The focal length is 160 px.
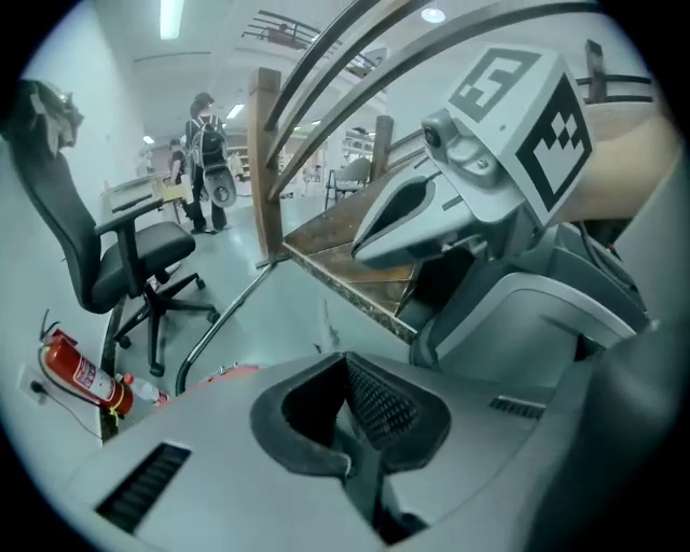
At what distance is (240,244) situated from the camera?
1.46m

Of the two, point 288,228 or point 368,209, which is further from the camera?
point 288,228

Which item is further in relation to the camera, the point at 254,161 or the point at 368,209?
the point at 254,161

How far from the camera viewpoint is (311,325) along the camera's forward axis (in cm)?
80.8

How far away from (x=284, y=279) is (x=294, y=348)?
52.9 centimetres

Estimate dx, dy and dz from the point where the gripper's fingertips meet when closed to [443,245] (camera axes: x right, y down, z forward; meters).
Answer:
(0.059, -0.072, -0.013)

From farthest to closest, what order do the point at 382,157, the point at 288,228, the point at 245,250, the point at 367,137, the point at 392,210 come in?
the point at 367,137, the point at 288,228, the point at 382,157, the point at 245,250, the point at 392,210

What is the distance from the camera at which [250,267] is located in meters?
1.16

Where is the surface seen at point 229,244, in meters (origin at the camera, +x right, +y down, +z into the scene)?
(-1.145, -0.297, 1.443)

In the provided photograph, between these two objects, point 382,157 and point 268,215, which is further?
point 382,157

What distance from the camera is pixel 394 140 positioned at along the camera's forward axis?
1466 mm

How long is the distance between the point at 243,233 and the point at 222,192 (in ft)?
1.68

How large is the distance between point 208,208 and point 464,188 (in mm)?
2693

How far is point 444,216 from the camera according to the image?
8.9cm

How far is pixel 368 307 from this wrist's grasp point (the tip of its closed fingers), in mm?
776

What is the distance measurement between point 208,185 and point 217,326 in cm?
151.2

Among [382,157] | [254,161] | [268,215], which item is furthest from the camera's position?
[382,157]

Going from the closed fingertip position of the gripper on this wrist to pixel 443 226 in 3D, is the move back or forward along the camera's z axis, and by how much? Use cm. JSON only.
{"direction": "back", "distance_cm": 2.1}

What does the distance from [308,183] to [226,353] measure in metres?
4.90

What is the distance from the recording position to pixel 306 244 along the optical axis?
3.484 ft

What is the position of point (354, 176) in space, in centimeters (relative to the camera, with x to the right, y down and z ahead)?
(13.5, -113.1, 172.6)

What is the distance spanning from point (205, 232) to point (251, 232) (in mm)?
615

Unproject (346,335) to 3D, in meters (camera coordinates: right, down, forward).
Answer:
(0.020, 0.310, 0.777)

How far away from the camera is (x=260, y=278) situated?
1.05 metres

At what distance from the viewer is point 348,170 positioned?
1.68 m

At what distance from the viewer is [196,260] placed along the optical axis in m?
1.18

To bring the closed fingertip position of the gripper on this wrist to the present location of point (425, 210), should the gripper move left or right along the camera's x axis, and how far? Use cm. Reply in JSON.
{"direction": "right", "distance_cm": 4.9}
